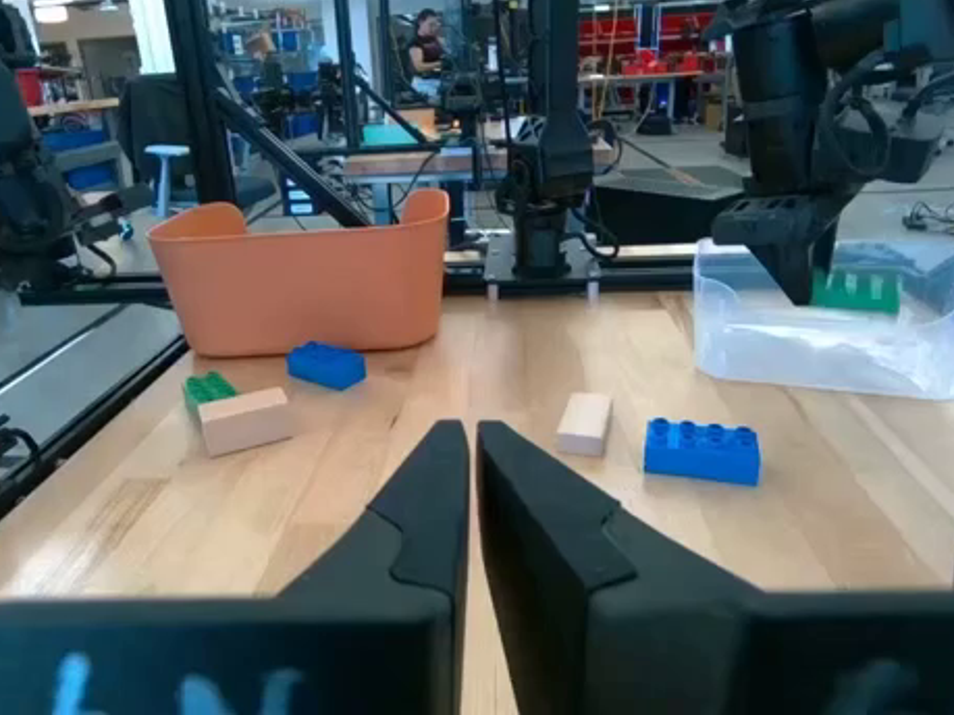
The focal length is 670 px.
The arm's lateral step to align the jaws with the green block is 11 inches to the right.
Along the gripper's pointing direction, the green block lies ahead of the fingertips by 13 inches.
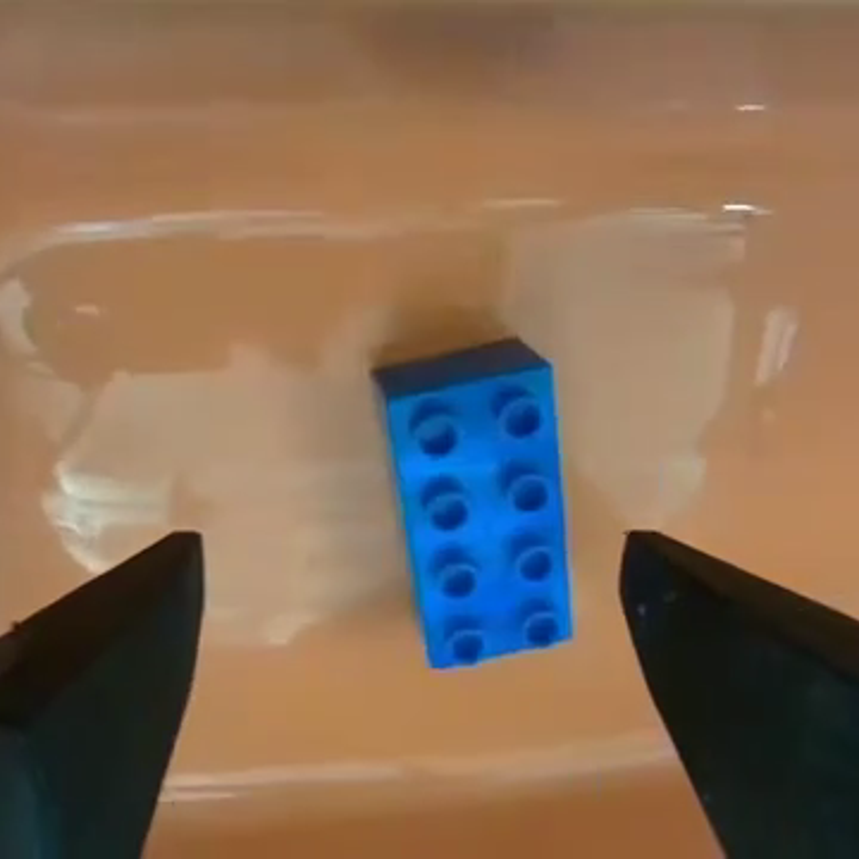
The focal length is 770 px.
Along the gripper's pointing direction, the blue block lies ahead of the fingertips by 2 inches.
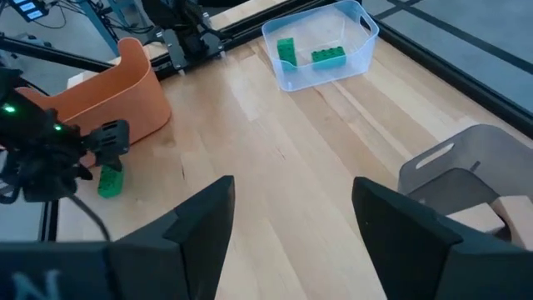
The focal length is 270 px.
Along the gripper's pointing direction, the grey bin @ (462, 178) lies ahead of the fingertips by 9 inches.
